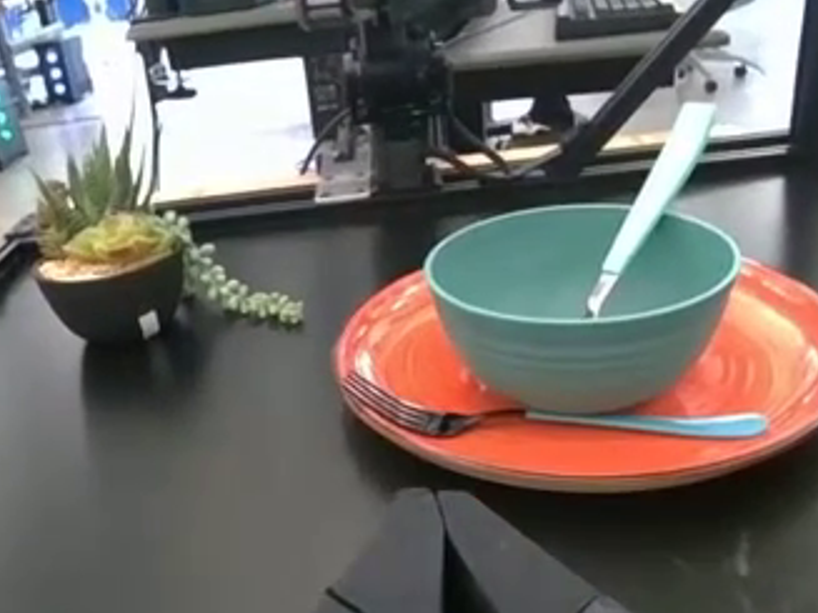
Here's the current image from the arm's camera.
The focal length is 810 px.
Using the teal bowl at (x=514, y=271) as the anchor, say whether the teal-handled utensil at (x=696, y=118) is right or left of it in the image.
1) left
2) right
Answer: 2) right
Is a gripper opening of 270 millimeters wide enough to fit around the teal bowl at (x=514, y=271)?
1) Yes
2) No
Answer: 1) Yes
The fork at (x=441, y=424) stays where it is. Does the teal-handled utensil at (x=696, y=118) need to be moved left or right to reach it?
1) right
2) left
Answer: 2) left
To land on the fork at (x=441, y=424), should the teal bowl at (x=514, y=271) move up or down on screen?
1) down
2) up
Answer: 1) down
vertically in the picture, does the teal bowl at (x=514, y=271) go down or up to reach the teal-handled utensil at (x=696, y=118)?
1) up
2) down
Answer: 1) up
